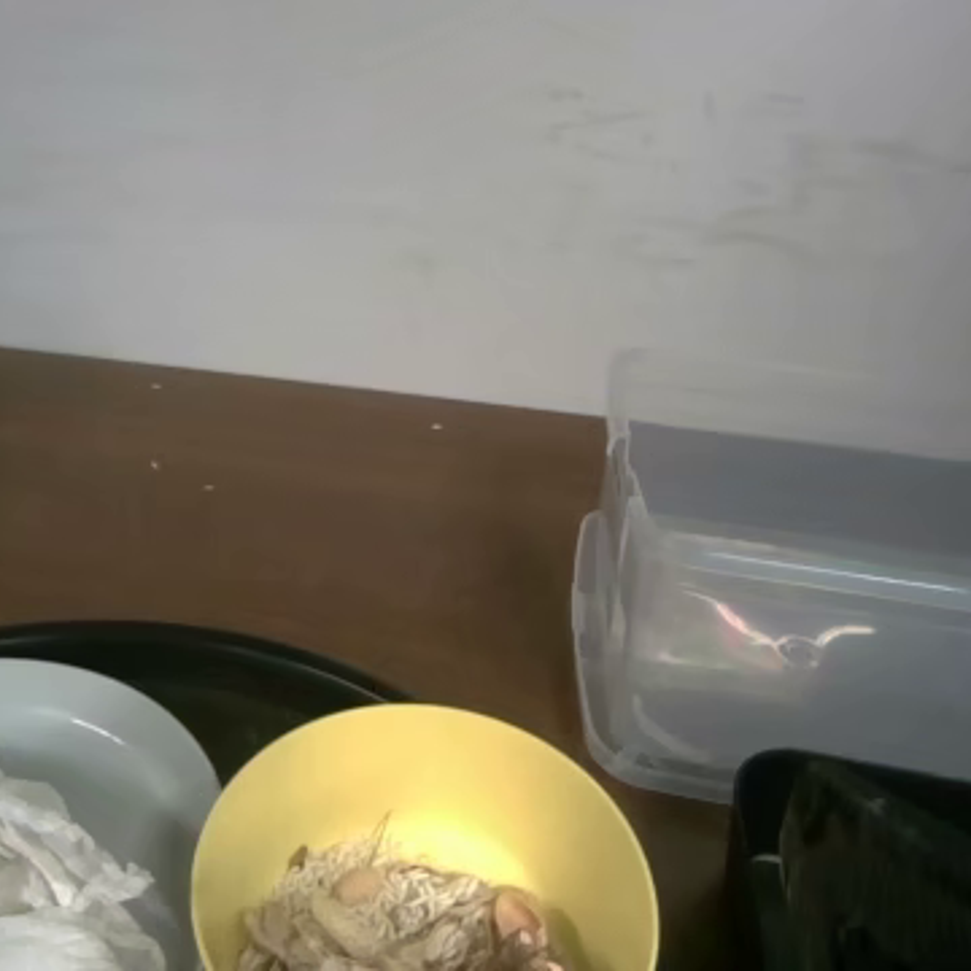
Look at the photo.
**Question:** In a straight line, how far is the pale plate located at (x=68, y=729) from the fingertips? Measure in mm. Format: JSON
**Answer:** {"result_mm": 253}

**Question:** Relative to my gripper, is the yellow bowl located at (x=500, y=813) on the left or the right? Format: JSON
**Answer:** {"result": "right"}

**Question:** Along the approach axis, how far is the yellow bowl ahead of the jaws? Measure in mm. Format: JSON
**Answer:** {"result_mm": 129}

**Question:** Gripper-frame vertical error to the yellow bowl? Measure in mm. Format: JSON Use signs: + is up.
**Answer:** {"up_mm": -131}

